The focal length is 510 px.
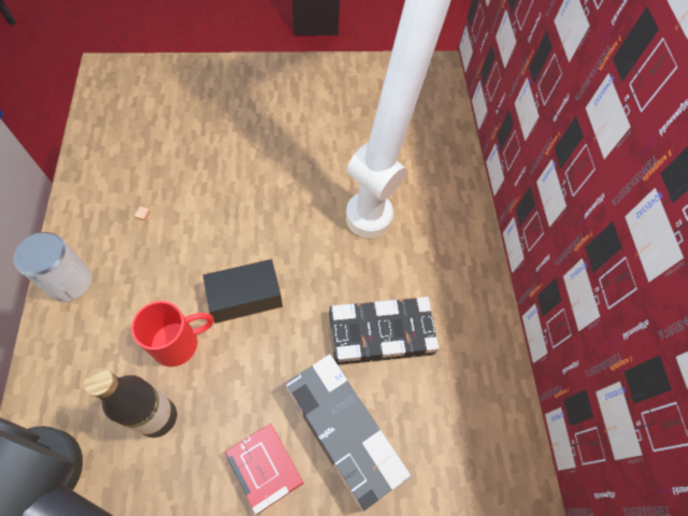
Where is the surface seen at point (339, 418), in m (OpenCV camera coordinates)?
(-0.007, 0.226, 0.715)

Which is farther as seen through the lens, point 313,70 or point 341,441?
point 313,70

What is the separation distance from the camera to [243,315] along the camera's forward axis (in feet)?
2.756

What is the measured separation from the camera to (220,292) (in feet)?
2.645

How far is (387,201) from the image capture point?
920mm

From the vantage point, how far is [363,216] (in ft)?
2.931

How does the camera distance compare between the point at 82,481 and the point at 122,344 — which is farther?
the point at 122,344

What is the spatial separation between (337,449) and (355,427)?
39 mm

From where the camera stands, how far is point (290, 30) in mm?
2105

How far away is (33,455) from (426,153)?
81.6 cm

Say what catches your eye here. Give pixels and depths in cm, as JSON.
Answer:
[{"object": "box", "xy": [263, 469], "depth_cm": 71.4}, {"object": "can", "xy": [53, 267], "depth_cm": 75.3}, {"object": "mug", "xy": [163, 329], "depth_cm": 82.5}]

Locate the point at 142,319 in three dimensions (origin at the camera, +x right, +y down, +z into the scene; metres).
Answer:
(-0.300, 0.092, 0.757)

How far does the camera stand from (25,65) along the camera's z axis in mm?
1951

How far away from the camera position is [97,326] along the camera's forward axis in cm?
82.7

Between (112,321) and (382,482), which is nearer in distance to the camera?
(382,482)

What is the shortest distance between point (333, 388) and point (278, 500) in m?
0.175

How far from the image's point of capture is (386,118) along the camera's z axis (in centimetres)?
69.3

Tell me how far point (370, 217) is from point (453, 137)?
0.292 metres
